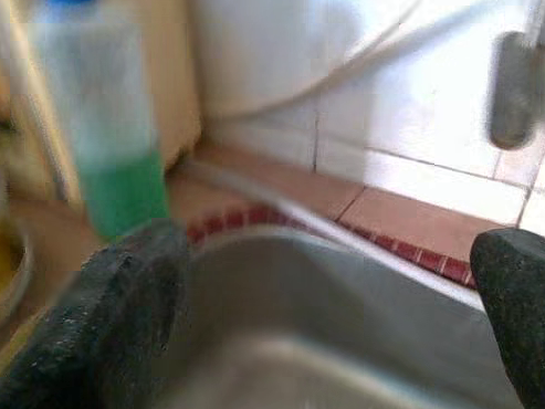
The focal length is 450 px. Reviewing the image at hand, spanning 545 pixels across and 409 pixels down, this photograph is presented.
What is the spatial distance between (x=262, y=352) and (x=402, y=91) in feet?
0.92

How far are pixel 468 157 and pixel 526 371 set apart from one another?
0.31 m

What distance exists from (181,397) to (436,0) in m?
0.39

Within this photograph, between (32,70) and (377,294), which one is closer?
(32,70)

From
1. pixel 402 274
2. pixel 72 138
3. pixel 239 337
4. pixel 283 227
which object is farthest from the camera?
pixel 239 337

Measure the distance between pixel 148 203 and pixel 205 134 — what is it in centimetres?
19.0

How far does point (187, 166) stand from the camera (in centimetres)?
44.7

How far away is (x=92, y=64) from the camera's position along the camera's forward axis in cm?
26.3

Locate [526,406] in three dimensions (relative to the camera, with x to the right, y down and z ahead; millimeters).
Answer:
(46, 36, 76)

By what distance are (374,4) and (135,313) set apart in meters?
0.33

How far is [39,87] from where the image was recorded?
0.30 metres

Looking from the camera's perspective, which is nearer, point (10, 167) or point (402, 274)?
point (402, 274)

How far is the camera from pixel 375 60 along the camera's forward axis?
357 millimetres

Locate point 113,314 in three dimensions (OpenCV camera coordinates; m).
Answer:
(-0.023, 0.016, 0.064)

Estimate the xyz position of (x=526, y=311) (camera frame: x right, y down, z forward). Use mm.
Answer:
(46, 19, 76)

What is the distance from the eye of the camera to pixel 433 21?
31.8 cm

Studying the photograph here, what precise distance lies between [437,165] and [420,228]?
0.186ft

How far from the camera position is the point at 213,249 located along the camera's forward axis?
1.246ft

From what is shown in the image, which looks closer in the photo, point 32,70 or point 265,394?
point 32,70

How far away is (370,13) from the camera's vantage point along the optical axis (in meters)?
0.34

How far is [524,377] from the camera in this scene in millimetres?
76

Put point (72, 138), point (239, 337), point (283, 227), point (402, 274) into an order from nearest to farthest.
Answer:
point (72, 138) < point (402, 274) < point (283, 227) < point (239, 337)

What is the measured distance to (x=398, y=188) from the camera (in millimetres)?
404
